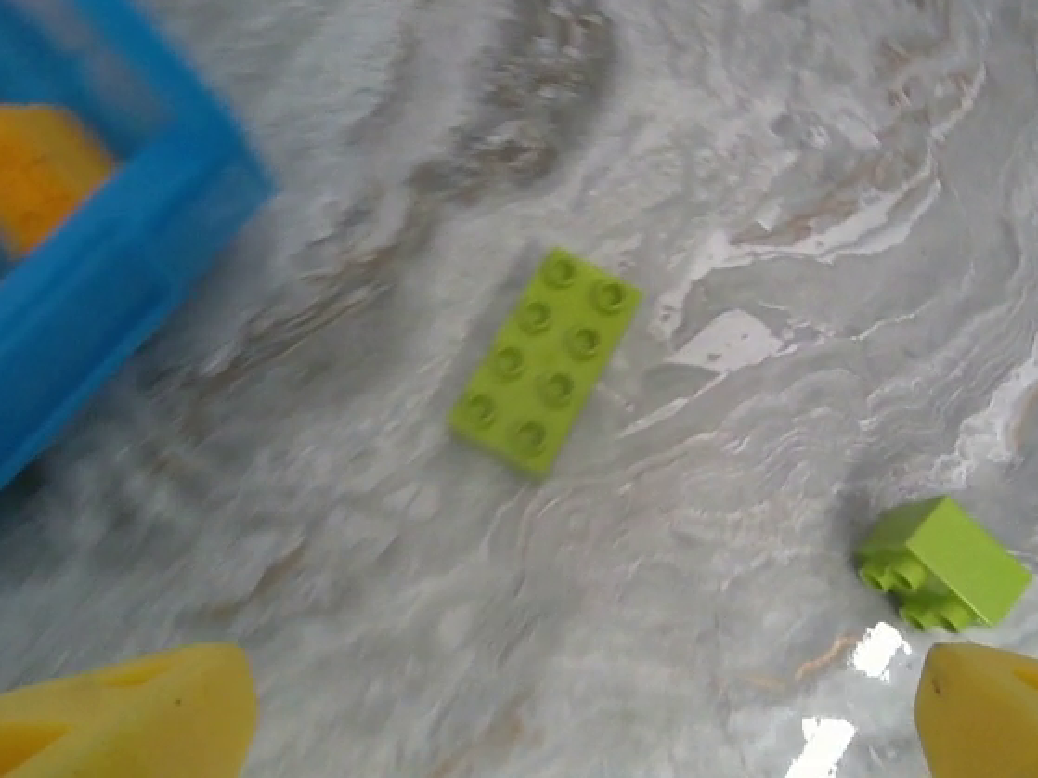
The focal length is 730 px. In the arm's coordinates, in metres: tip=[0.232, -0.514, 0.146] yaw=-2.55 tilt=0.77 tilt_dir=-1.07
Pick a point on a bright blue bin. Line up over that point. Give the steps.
Bright blue bin: at (58, 38)
Going straight down, the gripper lands at: (548, 665)
Offset right in the picture ~ -0.126 m
Offset up in the picture ~ 0.147 m
Picture right, in the arm's axes = (cos(yaw), sin(yaw)) = (cos(-2.55), sin(-2.55)) = (-0.830, -0.558)
Picture up, in the arm's axes = (-sin(yaw), cos(yaw)) = (0.558, -0.830)
Move = offset right * picture right + offset up * picture up = -0.126 * (-0.830, -0.558) + 0.147 * (0.558, -0.830) = (0.187, -0.052) m
New position = tip + move = (0.232, -0.514) + (0.187, -0.052) = (0.419, -0.566) m
Distance to move = sqrt(0.187**2 + (-0.052)**2) = 0.194 m
Lined up before the move (within 0.02 m)? 0.194 >= 0.02, so no
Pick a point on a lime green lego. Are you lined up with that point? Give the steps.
Lime green lego: at (520, 401)
Going straight down, the gripper lands at: (548, 665)
Offset right in the picture ~ -0.010 m
Offset up in the picture ~ 0.071 m
Picture right, in the arm's axes = (cos(yaw), sin(yaw)) = (cos(-2.55), sin(-2.55)) = (-0.830, -0.558)
Picture up, in the arm's axes = (-sin(yaw), cos(yaw)) = (0.558, -0.830)
Move = offset right * picture right + offset up * picture up = -0.010 * (-0.830, -0.558) + 0.071 * (0.558, -0.830) = (0.048, -0.053) m
New position = tip + move = (0.232, -0.514) + (0.048, -0.053) = (0.280, -0.567) m
Distance to move = sqrt(0.048**2 + (-0.053)**2) = 0.072 m
Lined up (within 0.02 m)? 0.072 >= 0.02, so no
